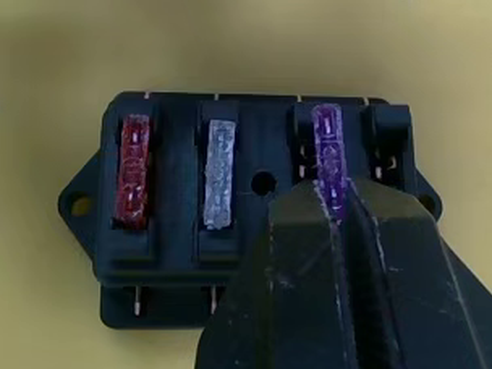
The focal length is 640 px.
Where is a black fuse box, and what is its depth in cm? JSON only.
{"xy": [165, 272], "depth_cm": 11.6}
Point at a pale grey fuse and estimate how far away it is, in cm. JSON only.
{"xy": [222, 128], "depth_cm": 12.1}
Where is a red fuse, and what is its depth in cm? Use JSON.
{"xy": [133, 172], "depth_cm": 11.8}
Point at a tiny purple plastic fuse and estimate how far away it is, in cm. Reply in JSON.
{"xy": [327, 115], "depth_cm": 12.2}
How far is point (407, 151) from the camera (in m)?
0.129
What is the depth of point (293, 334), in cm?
6.2
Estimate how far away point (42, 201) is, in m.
0.137
